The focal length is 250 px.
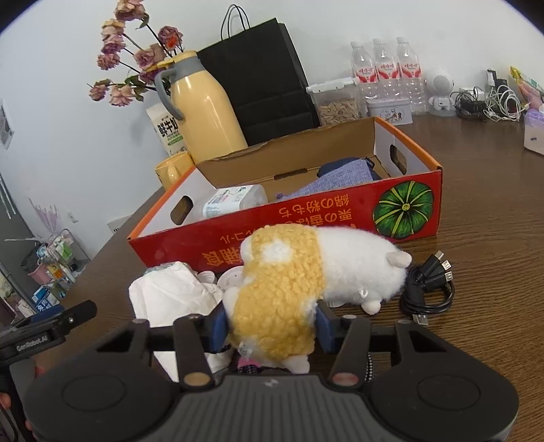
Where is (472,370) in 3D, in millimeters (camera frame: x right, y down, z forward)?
(56, 35, 48)

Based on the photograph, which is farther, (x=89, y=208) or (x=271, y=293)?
(x=89, y=208)

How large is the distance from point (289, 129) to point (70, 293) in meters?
0.636

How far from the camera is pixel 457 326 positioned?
13.9 cm

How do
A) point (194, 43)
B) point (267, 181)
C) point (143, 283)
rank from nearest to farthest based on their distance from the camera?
point (143, 283) < point (267, 181) < point (194, 43)

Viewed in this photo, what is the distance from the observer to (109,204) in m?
1.131

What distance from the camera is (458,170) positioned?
0.280 meters

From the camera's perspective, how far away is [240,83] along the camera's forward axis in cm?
55.2

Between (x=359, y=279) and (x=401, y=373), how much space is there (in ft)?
0.312

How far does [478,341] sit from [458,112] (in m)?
0.651

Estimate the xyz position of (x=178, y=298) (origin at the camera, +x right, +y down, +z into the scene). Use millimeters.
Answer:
(-77, 43, 196)

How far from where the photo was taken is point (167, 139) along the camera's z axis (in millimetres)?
620

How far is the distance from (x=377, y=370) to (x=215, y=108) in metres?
0.561

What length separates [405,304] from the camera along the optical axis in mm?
159

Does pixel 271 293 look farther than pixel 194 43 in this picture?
No

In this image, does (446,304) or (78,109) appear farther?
(78,109)

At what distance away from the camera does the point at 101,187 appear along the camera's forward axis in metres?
1.064

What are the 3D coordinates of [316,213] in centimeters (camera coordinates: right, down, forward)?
(3.7, -2.7, 20.8)

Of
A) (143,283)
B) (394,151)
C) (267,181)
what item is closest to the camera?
(143,283)

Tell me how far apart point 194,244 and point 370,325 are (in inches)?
7.85

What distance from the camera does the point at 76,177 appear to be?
3.480 ft

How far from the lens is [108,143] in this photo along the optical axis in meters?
0.883

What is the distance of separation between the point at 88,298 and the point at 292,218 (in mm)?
371
